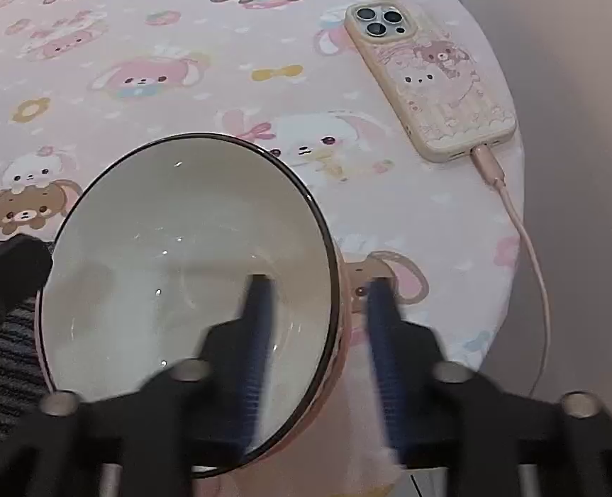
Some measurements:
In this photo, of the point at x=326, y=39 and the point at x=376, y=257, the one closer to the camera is the point at x=376, y=257.
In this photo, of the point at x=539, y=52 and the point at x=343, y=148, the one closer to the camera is the point at x=343, y=148.
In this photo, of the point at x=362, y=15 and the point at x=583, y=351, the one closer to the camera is the point at x=362, y=15.
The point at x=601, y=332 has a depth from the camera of 38.9 cm.
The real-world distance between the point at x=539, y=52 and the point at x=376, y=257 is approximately 34.6 cm.
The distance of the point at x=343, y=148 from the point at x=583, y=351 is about 39.4 cm.
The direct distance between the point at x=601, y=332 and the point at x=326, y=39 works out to 40.8 cm.
